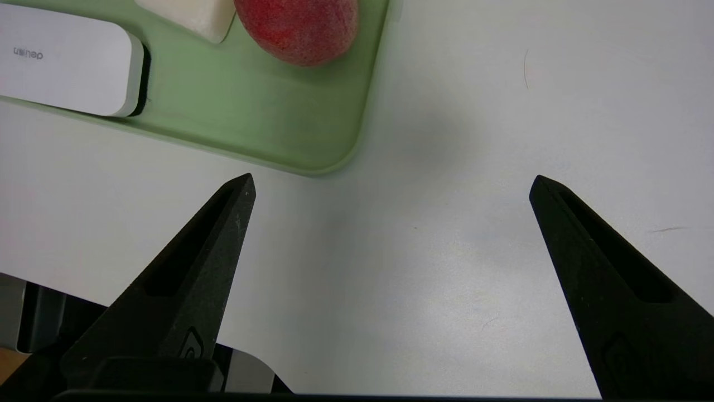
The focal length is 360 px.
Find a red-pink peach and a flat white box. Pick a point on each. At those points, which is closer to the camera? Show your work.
Red-pink peach: pixel (298, 25), depth ≈ 18.1 cm
Flat white box: pixel (62, 59), depth ≈ 23.4 cm
Depths: 18.1 < 23.4
Closer: red-pink peach
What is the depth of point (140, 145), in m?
0.267
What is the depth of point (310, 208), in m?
0.251
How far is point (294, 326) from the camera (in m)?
0.261
